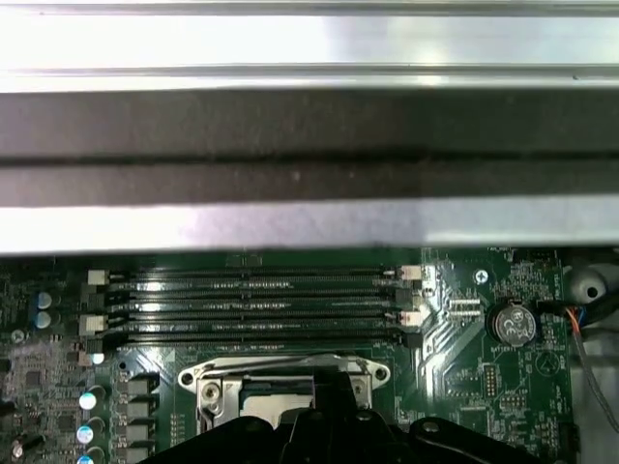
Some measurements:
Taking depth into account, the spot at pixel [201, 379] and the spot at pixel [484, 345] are 0.14 metres apart.
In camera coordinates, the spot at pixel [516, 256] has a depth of 0.19 metres.
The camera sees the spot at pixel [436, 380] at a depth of 0.19 metres.
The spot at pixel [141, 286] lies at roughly 0.19 metres from the camera.
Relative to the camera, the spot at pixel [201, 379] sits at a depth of 0.18 metres.
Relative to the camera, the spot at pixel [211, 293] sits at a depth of 0.19 metres.
